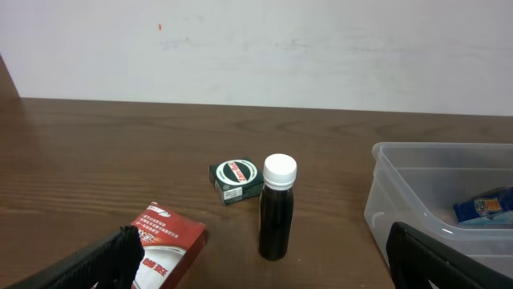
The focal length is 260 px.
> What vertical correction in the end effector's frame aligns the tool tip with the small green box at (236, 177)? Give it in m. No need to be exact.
Down by 0.12m.
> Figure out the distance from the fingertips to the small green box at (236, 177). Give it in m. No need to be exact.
0.26m.
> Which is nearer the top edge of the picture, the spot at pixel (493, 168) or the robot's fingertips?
The spot at pixel (493, 168).
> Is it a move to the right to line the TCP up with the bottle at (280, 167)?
Yes.
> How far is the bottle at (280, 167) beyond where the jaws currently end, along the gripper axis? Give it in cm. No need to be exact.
13cm.
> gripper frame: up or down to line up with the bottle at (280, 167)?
Down.
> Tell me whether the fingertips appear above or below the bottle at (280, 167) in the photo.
Below.
